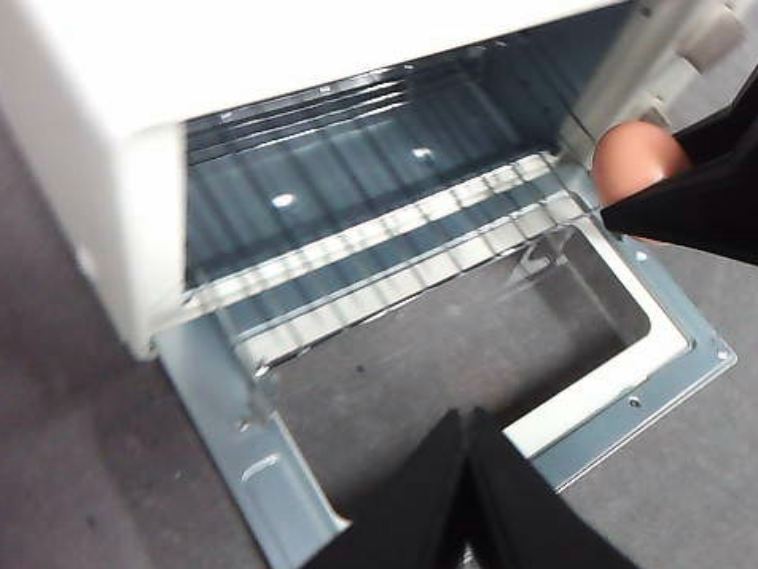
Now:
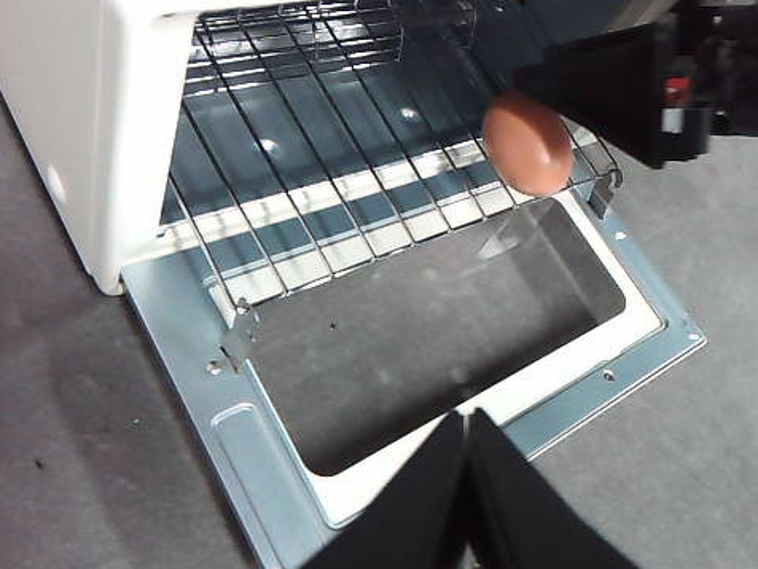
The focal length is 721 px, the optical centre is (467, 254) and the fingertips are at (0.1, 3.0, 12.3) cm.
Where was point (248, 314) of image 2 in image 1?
[268, 374]
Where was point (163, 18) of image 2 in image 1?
[146, 129]
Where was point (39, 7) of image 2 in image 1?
[49, 114]
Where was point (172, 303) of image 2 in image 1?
[202, 364]
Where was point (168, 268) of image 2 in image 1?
[196, 331]
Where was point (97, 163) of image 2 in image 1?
[114, 249]
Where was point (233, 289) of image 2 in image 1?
[258, 346]
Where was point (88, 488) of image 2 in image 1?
[136, 542]
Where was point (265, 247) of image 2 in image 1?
[287, 302]
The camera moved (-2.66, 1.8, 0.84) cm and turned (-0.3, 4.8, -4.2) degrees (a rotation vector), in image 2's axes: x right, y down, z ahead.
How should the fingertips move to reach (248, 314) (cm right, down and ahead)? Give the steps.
In image 1: (268, 374)
Lens distortion: small
With the camera's turn undone = (268, 374) rotated by (0.3, -4.8, 4.2) degrees = (193, 356)
Disparity in x = 193 - 248 = -55 px
Pixels from centre = 193 - 467 = -274 px
Depth = (focal length * move right - pixels from centre * move ahead) / disparity = (721 * (-2.66) - (-274) * 0.84) / (-55) = (-1917.86 - (-230.16)) / (-55) = -1687.7 / (-55) = 30.7 cm
Right of the camera = (x - centre x) * depth / focal length = (248 - 467) * 30.7 / 721 = -9.3 cm
Down from the camera = (y - centre y) * depth / focal length = (314 - 254) * 30.7 / 721 = 2.6 cm
From the fingertips = (right, down, depth) - fingertips = (-9.3, 2.6, 30.7) - (0.1, 3.0, 12.3) = (-9.4, -0.4, 18.4) cm
Would closing now pinch that exact spot? no
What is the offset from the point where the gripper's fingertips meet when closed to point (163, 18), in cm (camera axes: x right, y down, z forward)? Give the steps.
In image 1: (146, 129)
Lens distortion: small
With the camera's turn undone = (146, 129) rotated by (0.3, -4.8, 4.2) degrees = (81, 93)
Disparity in x = 81 - 163 = -82 px
Pixels from centre = 81 - 467 = -386 px
Depth = (focal length * move right - pixels from centre * move ahead) / disparity = (721 * (-2.66) - (-386) * 0.84) / (-82) = (-1917.86 - (-324.24)) / (-82) = -1593.62 / (-82) = 19.4 cm
Right of the camera = (x - centre x) * depth / focal length = (163 - 467) * 19.4 / 721 = -8.2 cm
Down from the camera = (y - centre y) * depth / focal length = (18 - 254) * 19.4 / 721 = -6.4 cm
From the fingertips = (right, down, depth) - fingertips = (-8.2, -6.4, 19.4) - (0.1, 3.0, 12.3) = (-8.3, -9.4, 7.1) cm
Would closing now pinch that exact spot? no
